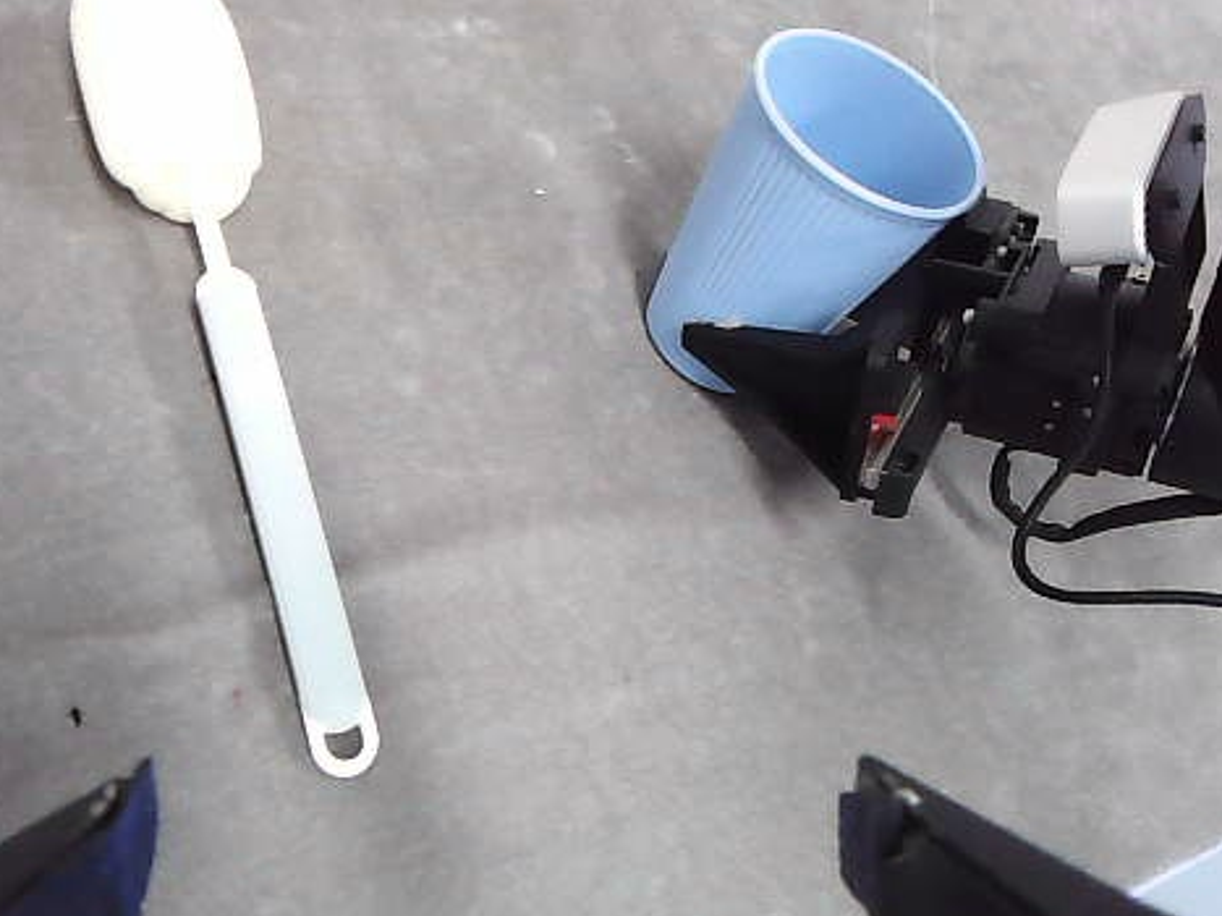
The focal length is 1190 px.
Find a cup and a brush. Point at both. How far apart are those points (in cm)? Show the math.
Cup: at (825, 179), depth ≈ 34.6 cm
Brush: at (260, 456), depth ≈ 35.5 cm
Difference across the image ≈ 18.4 cm
Depth difference = 35.5 − 34.6 = 0.9 cm
Total distance = √(difference across the image² + depth difference²) = √(18.4² + 0.9²) = 18.4 cm
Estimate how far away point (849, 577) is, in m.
0.43
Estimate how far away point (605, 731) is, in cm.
37.0
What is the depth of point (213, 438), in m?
0.38
